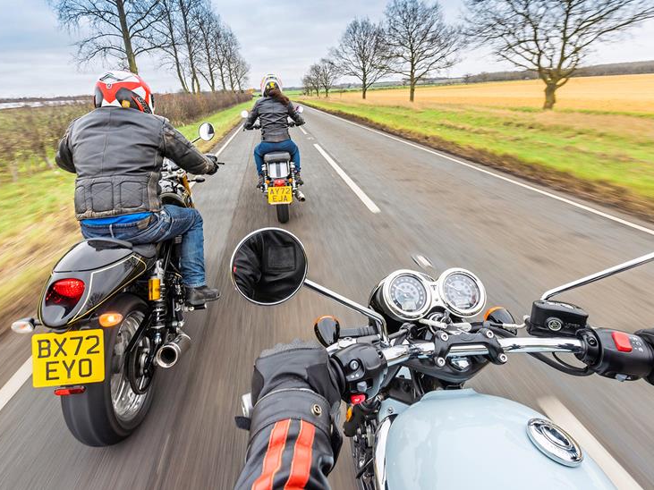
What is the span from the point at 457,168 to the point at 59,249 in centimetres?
880

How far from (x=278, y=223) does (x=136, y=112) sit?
3.63 m

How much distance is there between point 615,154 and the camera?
10155 mm

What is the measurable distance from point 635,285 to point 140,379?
4.75m

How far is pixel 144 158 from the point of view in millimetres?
2544

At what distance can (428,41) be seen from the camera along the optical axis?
3518 cm

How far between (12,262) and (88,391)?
4.13 meters

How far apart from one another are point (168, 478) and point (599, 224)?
6321 mm

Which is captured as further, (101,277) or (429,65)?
(429,65)

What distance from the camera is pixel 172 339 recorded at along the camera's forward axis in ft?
8.76

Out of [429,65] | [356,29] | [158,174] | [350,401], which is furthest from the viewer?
[356,29]

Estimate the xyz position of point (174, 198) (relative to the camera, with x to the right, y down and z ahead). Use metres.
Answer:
(-1.37, -0.42, 3.31)

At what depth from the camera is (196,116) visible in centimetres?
2823

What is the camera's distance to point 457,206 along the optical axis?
6.69m

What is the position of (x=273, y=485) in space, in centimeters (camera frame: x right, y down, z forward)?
(-10, 47, 72)

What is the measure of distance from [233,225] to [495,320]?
16.5ft

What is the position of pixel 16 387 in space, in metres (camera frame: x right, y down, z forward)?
(-2.25, 1.03, 2.68)

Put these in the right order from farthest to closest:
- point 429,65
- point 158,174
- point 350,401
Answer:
point 429,65
point 158,174
point 350,401

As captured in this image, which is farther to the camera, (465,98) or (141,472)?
(465,98)

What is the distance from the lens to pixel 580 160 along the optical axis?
969 cm

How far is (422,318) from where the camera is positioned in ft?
4.45

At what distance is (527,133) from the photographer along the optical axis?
583 inches

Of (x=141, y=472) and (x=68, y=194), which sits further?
(x=68, y=194)
